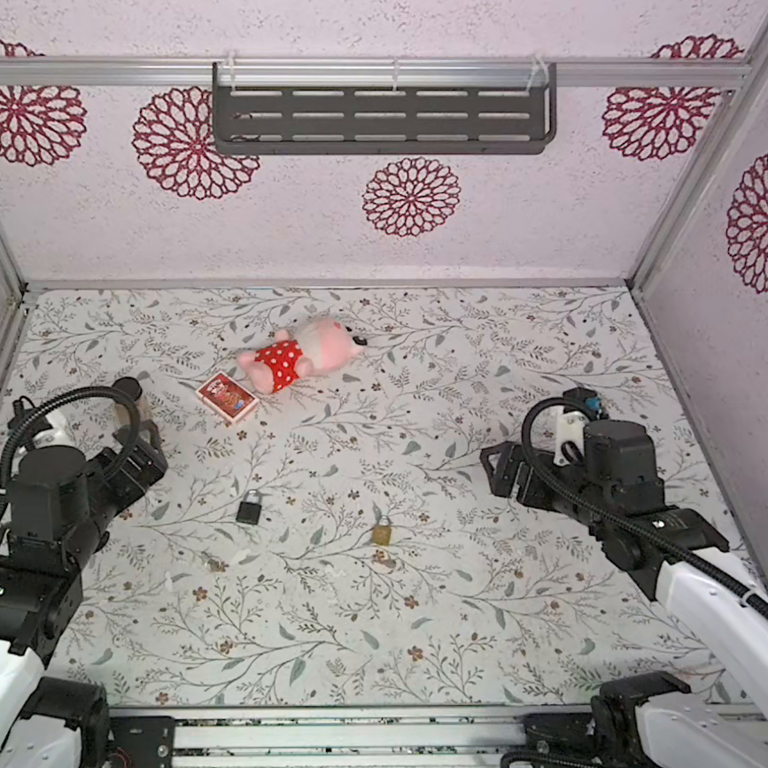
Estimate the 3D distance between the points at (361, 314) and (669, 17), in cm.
63.0
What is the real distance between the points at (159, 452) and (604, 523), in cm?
45.7
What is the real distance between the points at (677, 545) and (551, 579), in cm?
34.3
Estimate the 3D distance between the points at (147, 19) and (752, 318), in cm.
97.9
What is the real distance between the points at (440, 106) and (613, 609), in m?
0.723
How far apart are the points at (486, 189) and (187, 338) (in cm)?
58.0
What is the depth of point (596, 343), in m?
1.154
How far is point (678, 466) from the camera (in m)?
0.996
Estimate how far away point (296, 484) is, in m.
0.978
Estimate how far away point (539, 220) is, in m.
1.180
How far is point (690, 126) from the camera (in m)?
1.044
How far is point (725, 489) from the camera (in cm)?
102.5
